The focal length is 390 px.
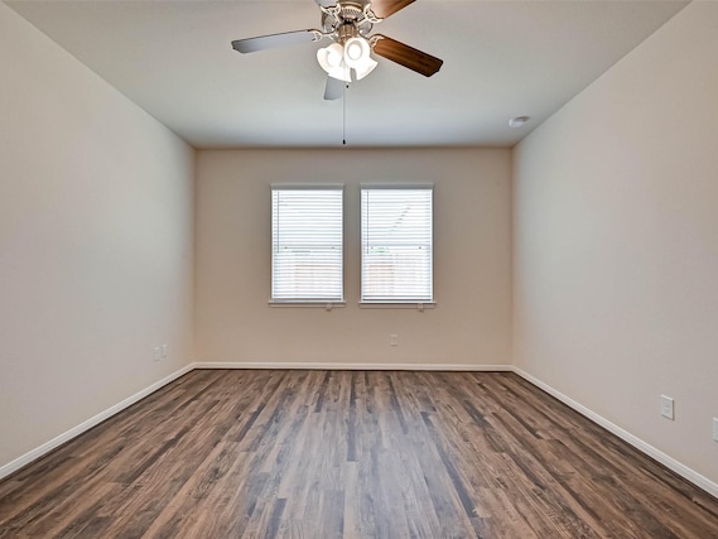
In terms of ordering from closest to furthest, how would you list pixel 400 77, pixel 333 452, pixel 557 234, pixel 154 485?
1. pixel 154 485
2. pixel 333 452
3. pixel 400 77
4. pixel 557 234

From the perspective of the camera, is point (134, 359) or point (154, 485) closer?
point (154, 485)

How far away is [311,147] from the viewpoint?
467 cm

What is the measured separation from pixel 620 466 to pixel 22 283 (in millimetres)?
3746

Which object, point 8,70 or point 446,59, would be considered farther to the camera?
point 446,59

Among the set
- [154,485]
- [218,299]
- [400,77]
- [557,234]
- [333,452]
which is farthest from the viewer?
[218,299]

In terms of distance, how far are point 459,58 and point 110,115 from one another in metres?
2.77

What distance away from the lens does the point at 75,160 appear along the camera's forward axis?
271 cm

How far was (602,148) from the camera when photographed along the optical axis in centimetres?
304

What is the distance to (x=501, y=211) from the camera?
186 inches

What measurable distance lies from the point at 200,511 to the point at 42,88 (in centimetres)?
271

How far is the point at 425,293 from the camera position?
15.6 ft

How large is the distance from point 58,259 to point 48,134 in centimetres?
82

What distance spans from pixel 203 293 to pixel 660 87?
4646mm

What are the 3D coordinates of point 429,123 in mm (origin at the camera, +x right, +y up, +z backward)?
(712, 1483, -3941)

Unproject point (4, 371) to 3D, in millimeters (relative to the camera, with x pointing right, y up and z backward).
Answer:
(-2005, -578, -2137)

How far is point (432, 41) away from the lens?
257cm

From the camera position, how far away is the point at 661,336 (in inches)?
96.6

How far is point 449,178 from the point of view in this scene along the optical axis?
475 cm

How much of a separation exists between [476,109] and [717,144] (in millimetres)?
1923

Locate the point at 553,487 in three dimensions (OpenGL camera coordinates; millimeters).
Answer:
(1044, -1175, -2111)

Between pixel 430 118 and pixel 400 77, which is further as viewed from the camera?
pixel 430 118

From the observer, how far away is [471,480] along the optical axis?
2179 millimetres
